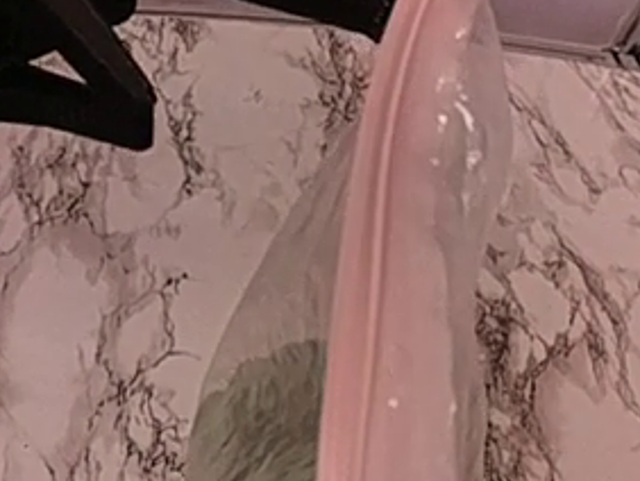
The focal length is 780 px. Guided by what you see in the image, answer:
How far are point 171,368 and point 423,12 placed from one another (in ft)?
1.07

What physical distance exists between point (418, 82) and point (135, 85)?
0.06 metres

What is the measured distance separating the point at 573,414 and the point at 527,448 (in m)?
0.04

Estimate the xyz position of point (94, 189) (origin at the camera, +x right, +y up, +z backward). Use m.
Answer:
(-0.144, 0.033, -0.485)

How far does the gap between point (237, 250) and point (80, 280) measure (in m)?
0.10

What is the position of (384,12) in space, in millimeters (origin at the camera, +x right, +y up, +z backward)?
(17, 60, -200)

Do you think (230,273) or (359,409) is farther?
(230,273)

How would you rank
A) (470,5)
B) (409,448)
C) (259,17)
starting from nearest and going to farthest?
1. (409,448)
2. (470,5)
3. (259,17)

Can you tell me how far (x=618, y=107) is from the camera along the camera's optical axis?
666mm

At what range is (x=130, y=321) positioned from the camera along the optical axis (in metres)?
0.43

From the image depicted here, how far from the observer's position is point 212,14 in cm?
61.7

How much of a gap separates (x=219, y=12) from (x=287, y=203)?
20.4cm

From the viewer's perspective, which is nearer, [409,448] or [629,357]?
[409,448]

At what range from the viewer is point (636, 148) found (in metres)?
0.64

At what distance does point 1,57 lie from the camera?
0.18 metres

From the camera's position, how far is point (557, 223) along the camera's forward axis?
0.56 meters

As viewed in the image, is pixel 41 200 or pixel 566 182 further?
pixel 566 182

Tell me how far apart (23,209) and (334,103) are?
24.2cm

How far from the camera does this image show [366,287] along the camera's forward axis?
0.313 ft

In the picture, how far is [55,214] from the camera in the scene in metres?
0.47

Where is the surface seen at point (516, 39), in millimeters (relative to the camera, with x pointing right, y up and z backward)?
(195, 201, -748)

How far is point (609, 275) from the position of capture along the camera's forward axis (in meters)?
0.54

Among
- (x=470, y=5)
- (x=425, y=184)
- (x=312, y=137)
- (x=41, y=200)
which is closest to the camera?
(x=425, y=184)
